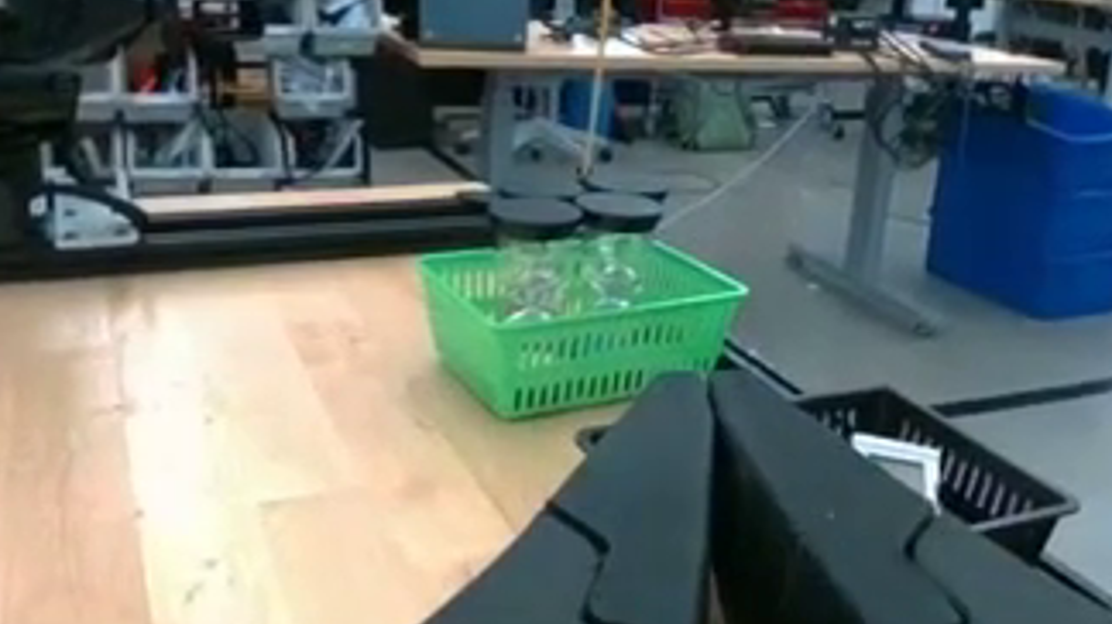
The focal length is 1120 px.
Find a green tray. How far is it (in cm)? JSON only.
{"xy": [568, 361], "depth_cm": 56.3}
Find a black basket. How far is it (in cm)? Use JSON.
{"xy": [993, 495], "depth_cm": 43.3}
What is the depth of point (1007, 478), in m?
0.431
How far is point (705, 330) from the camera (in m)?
0.593
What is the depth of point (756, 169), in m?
4.547
